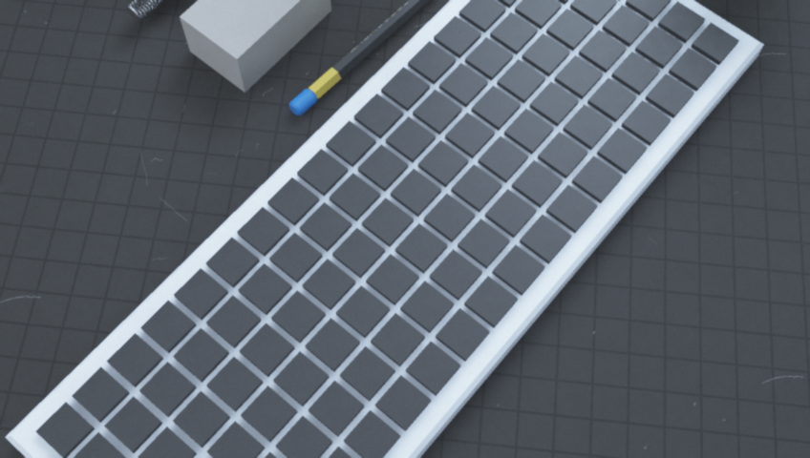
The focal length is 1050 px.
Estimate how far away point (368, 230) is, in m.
0.456
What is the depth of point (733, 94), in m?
0.503
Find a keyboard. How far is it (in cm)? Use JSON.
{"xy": [403, 239], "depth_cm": 45.1}
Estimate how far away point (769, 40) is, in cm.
51.6
